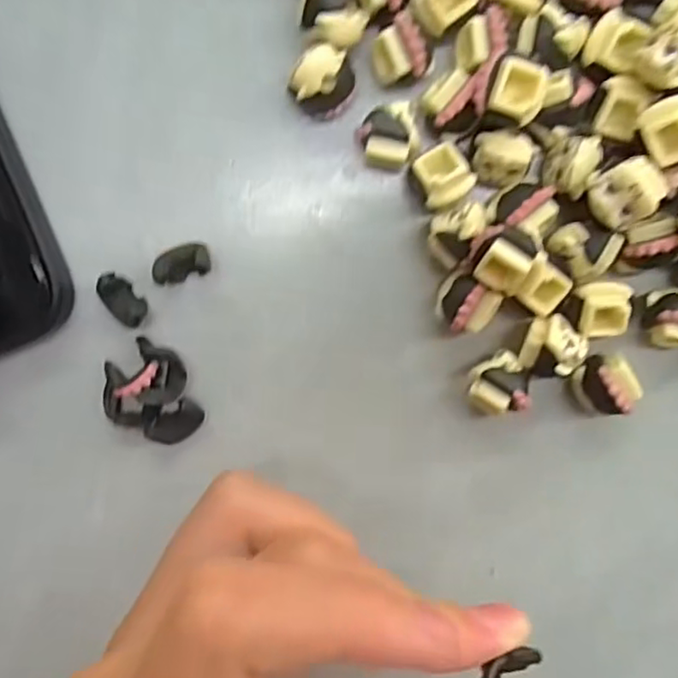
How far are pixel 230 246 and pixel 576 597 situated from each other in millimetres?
138

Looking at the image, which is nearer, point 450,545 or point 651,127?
point 651,127

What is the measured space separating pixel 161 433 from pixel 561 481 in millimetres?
112

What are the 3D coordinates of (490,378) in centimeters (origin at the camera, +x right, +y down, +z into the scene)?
(3.9, 1.0, 16.4)

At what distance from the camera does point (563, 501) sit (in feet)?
0.591

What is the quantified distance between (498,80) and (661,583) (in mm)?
146

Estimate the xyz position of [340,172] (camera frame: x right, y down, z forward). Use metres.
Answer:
(0.000, -0.045, 0.172)

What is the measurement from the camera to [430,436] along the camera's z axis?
0.589ft

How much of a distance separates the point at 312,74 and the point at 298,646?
127mm

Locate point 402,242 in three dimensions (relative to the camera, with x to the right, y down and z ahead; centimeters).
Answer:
(1.7, -2.6, 17.4)

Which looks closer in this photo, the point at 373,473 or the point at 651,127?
the point at 651,127

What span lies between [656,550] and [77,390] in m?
0.170

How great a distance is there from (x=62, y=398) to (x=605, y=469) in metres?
0.154

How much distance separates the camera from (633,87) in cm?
15.5

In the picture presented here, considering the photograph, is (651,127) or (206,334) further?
(206,334)

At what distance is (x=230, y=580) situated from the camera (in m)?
0.095

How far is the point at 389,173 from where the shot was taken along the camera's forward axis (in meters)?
0.171

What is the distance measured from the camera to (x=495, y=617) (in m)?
0.127

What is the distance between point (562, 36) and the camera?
0.154 meters

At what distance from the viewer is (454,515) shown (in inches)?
7.20

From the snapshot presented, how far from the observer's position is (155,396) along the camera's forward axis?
171 mm
